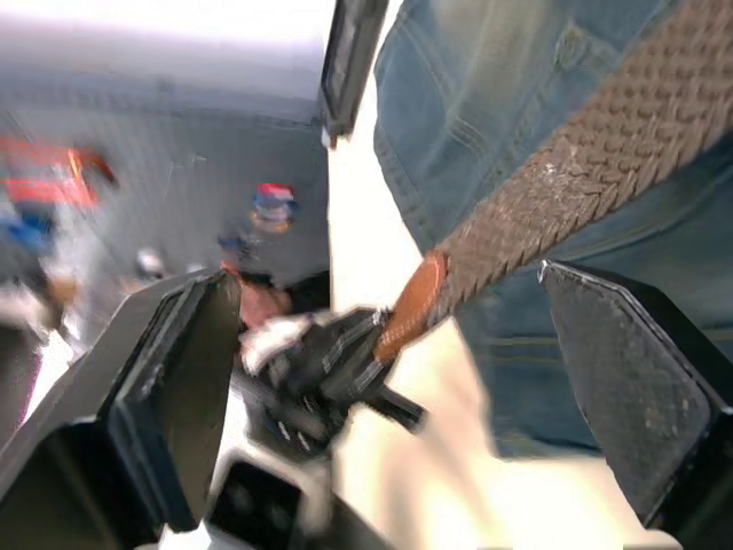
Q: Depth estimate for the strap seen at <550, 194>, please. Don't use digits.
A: one hundred seventeen millimetres
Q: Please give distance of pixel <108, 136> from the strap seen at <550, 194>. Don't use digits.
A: one thousand forty millimetres
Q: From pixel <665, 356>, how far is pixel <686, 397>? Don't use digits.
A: six millimetres
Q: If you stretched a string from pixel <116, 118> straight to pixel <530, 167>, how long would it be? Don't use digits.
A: nine hundred eighty-nine millimetres
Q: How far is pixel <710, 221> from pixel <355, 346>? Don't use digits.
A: one hundred twenty-five millimetres
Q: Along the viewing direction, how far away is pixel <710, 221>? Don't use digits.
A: one hundred nine millimetres
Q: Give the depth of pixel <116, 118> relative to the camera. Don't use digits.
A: eight hundred ninety-seven millimetres
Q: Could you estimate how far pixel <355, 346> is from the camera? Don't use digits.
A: one hundred eighty-four millimetres
